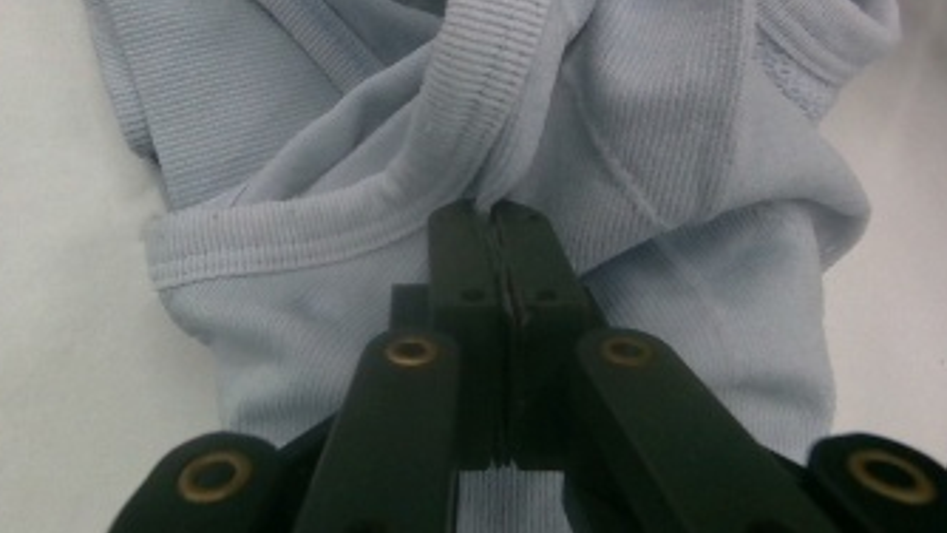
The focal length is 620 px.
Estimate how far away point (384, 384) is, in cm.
6.7
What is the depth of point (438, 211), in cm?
10.4
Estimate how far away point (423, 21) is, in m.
0.14
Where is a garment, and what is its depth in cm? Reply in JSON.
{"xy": [571, 43], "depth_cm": 10.3}
